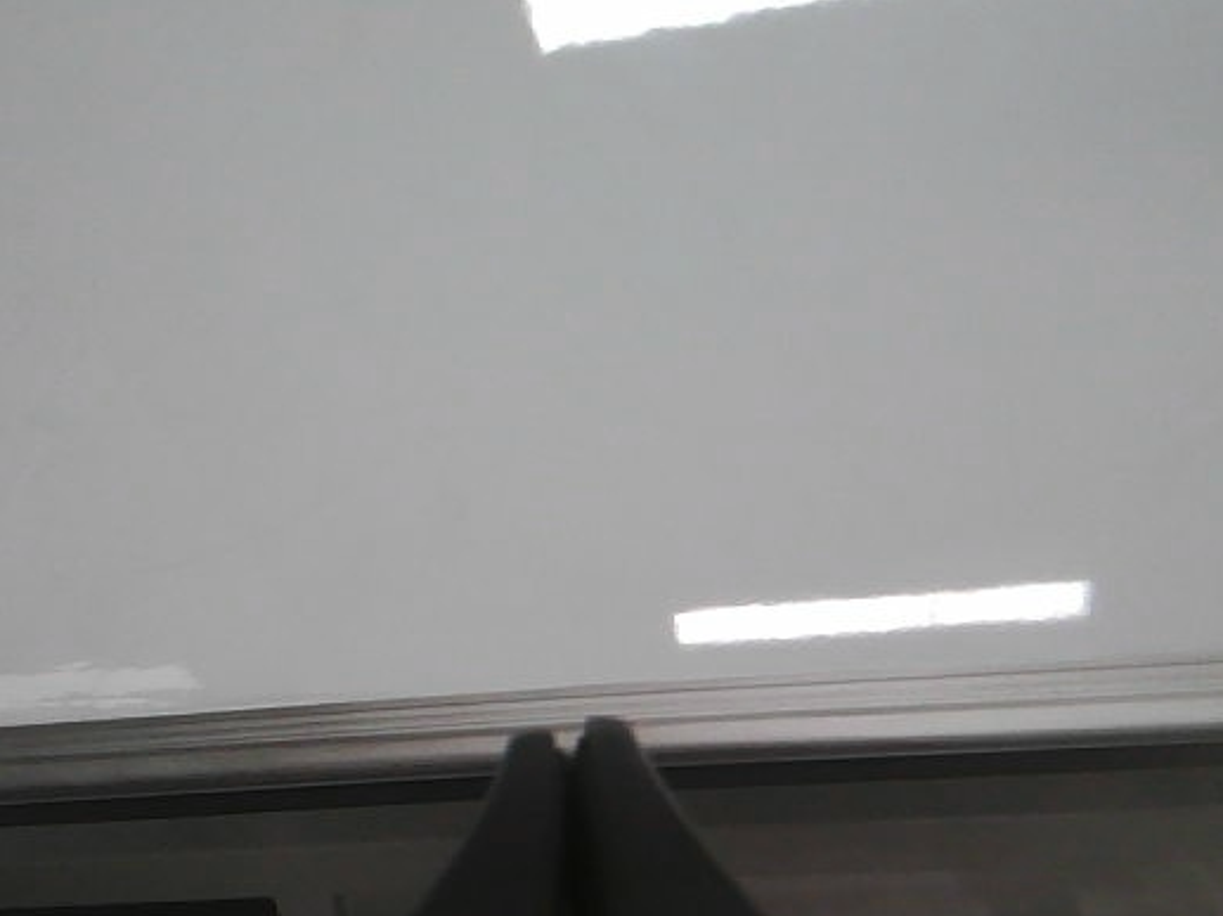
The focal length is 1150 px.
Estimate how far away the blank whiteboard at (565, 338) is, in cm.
32.7
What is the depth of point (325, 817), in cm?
33.2
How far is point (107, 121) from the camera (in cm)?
36.0
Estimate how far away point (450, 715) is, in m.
0.31
